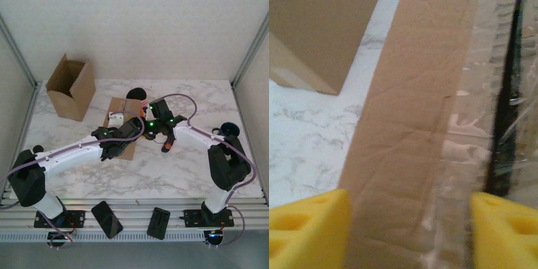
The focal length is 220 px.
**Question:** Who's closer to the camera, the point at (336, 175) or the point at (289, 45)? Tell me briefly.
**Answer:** Closer: the point at (289, 45)

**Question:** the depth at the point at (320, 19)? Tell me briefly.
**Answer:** Somewhere near 278 mm.

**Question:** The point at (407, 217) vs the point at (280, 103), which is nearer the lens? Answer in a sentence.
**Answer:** The point at (407, 217) sits closer.

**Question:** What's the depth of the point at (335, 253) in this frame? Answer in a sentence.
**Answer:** The depth is 83 mm.

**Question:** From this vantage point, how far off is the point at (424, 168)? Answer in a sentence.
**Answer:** It's roughly 98 mm from the lens.

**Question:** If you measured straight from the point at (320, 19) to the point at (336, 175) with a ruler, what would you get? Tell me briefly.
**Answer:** Around 203 mm.

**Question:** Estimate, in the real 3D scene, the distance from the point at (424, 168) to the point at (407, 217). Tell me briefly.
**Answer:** 22 mm

